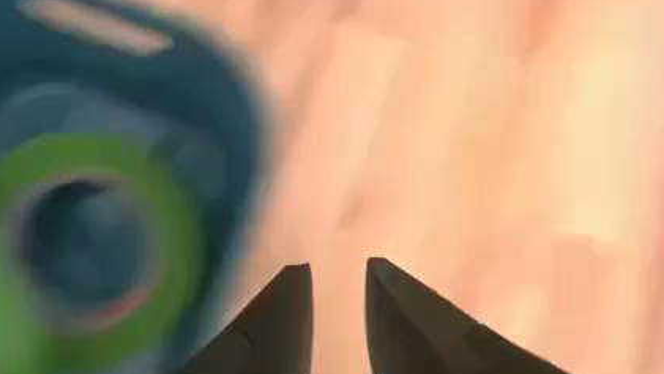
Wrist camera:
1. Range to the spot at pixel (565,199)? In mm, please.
It's roughly 342 mm from the lens.
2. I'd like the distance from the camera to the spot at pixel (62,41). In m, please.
Looks like 0.244 m.
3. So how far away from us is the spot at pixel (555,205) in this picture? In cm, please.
The camera is 34.0 cm from the spot at pixel (555,205).
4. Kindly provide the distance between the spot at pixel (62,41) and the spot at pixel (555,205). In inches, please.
Around 12.1 in, point to point.
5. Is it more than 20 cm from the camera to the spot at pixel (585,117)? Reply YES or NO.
YES
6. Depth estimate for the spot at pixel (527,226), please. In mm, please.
About 337 mm.
